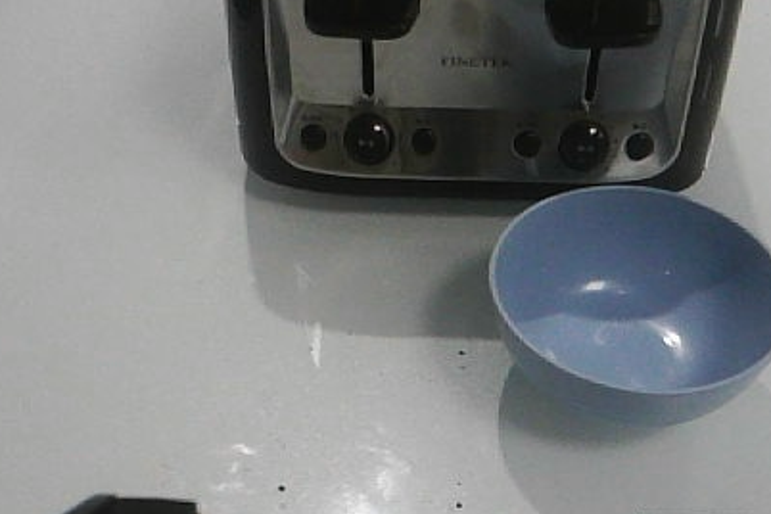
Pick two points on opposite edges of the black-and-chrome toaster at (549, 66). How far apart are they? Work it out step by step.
Physical span ≈ 25.2 cm
Edge pixels: (233, 66), (725, 66)
Apparent span = 725 − 233 = 492 px
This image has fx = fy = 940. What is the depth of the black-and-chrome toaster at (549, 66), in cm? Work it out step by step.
Depth = focal length × physical span ÷ apparent span = 940 × 25.2 ÷ 492 = 48.1 cm
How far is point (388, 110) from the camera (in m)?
0.500
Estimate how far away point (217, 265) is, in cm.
51.1
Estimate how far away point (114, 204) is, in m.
0.545
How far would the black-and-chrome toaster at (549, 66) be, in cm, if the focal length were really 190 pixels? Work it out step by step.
Depth = focal length × physical span ÷ apparent span = 190 × 25.2 ÷ 492 = 9.7 cm
